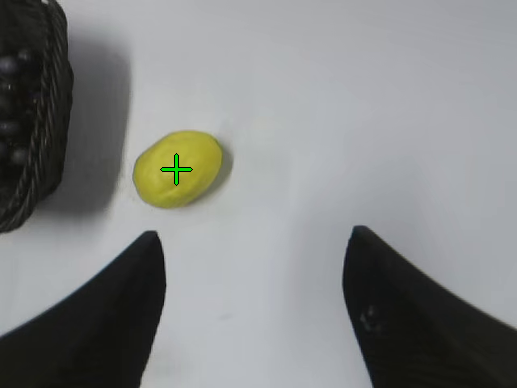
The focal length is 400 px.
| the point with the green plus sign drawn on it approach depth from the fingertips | 20 centimeters |
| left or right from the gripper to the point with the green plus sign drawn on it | left |
